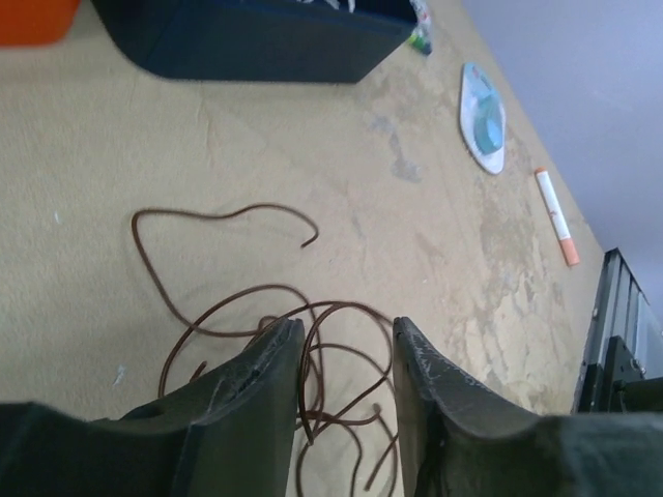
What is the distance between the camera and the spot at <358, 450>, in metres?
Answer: Approximately 0.206 metres.
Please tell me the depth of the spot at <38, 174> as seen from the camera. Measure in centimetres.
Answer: I'd say 16.5 centimetres.
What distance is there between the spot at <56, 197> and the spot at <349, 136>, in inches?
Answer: roughly 7.1 inches
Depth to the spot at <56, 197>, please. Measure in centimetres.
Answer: The camera is 16.5 centimetres from the spot at <56, 197>.
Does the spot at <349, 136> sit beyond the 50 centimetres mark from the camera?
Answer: No.
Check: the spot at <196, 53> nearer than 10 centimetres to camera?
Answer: No.
